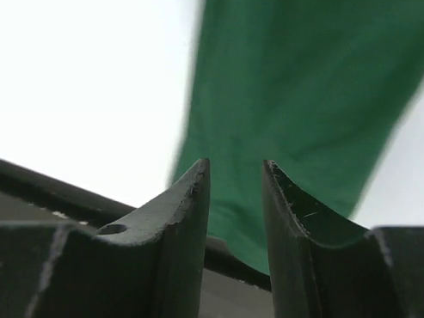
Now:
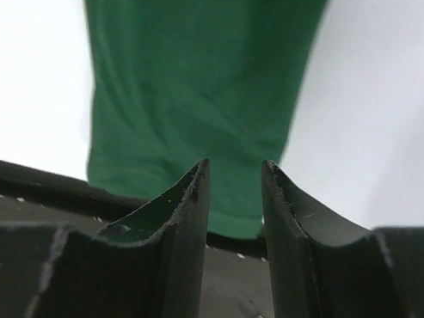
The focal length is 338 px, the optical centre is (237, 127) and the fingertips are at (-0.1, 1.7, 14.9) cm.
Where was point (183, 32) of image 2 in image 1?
[283, 99]
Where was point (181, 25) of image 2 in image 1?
[282, 93]
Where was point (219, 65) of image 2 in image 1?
[310, 131]
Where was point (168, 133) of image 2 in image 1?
[247, 182]
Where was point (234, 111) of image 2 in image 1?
[316, 171]
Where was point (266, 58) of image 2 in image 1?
[355, 130]
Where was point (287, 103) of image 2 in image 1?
[368, 170]
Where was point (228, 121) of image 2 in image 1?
[308, 179]
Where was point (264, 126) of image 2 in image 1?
[342, 188]
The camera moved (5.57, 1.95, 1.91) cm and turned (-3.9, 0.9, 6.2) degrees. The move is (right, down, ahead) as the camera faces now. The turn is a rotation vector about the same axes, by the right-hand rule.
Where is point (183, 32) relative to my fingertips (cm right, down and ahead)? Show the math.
Same point in image 1: (283, 99)
Lens distortion: small
Without the rotation = (283, 99) rotated by (3.9, -0.9, -6.2) degrees = (273, 71)
Shift in x = 273 − 183 = 90 px
Pixels from centre = 273 − 237 = 36 px
Depth = (focal length × move right − pixels from centre × move ahead) ÷ shift = (338 × 5.57 − 36 × 1.91) ÷ 90 = (1882.66 − 68.76) ÷ 90 = 1813.9 ÷ 90 = 20.2 cm
Right of the camera = (x − centre x) × depth ÷ focal length = (183 − 237) × 20.2 ÷ 338 = -3.2 cm
Down from the camera = (y − centre y) × depth ÷ focal length = (32 − 127) × 20.2 ÷ 338 = -5.7 cm
From the fingertips = (right, down, depth) − fingertips = (-3.2, -5.7, 20.2) − (-0.1, 1.7, 14.9) = (-3.1, -7.4, 5.3) cm
Is that point where the fingertips would close? no
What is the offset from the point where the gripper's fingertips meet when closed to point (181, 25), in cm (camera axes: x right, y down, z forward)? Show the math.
Same point in image 1: (282, 93)
Lens distortion: small
Without the rotation = (282, 93) rotated by (3.9, -0.9, -6.2) degrees = (272, 65)
Shift in x = 272 − 181 = 91 px
Pixels from centre = 272 − 237 = 35 px
Depth = (focal length × move right − pixels from centre × move ahead) ÷ shift = (338 × 5.57 − 35 × 1.91) ÷ 91 = (1882.66 − 66.85) ÷ 91 = 1815.81 ÷ 91 = 20.0 cm
Right of the camera = (x − centre x) × depth ÷ focal length = (181 − 237) × 20.0 ÷ 338 = -3.3 cm
Down from the camera = (y − centre y) × depth ÷ focal length = (25 − 127) × 20.0 ÷ 338 = -6.0 cm
From the fingertips = (right, down, depth) − fingertips = (-3.3, -6.0, 20.0) − (-0.1, 1.7, 14.9) = (-3.2, -7.7, 5.1) cm
Is that point where the fingertips would close? no
